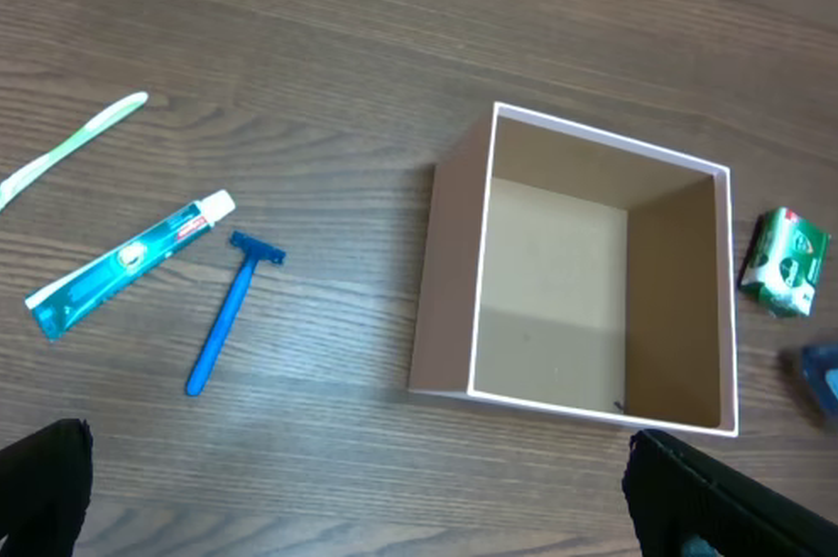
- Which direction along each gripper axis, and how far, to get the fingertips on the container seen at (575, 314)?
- 17.5 centimetres to the right; 16.9 centimetres down; 31.1 centimetres forward.
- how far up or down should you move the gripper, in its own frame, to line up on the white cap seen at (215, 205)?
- 6.3 centimetres down.
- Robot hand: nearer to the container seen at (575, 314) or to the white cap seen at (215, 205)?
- The white cap.
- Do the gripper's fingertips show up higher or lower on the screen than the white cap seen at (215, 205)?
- Lower.
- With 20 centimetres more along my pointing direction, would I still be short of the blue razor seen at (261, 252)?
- Yes.
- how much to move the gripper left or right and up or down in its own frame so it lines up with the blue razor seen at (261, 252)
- 7.1 centimetres to the left; 9.7 centimetres down.
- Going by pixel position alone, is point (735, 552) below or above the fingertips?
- Below.
